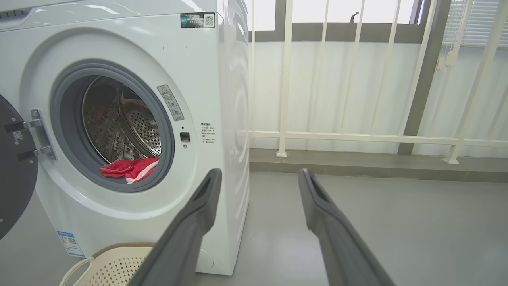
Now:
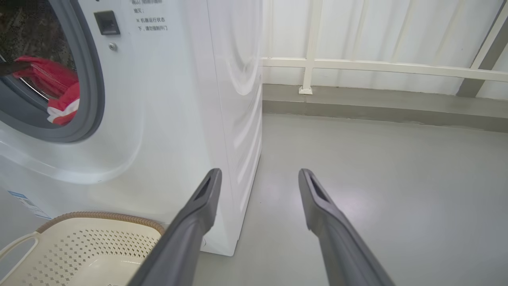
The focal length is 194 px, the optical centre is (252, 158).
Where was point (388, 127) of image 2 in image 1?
[346, 180]
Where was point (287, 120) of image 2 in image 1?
[269, 176]
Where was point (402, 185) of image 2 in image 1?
[355, 222]
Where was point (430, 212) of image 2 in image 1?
[375, 239]
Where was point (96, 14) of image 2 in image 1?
[180, 133]
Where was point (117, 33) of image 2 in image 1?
[188, 140]
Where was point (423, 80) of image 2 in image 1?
[368, 144]
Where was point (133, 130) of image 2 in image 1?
[182, 183]
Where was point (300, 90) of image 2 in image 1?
[277, 154]
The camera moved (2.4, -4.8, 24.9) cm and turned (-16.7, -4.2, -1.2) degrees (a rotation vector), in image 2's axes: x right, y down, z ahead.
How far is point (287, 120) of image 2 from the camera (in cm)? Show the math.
Match in image 1: (269, 176)
Lens distortion: small
With the camera's turn undone = (269, 176) rotated by (16.7, 4.2, 1.2) degrees = (284, 119)
Parallax in x = 284 − 287 = -3 px, too small to triangulate
Estimated depth ≈ 104.2 cm
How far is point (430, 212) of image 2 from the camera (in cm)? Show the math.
Match in image 1: (375, 239)
Lens distortion: too large to triangulate
Estimated depth ≈ 56.0 cm
